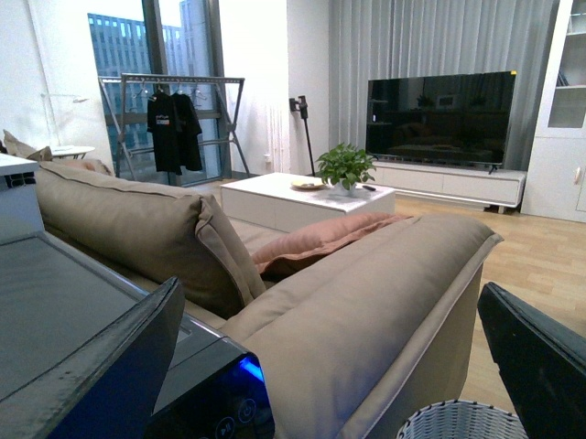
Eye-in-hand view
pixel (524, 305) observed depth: 0.086m.
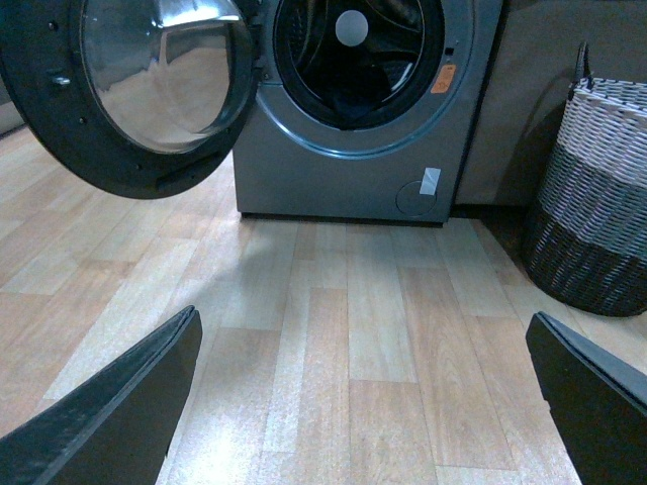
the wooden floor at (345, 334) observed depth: 0.834m.
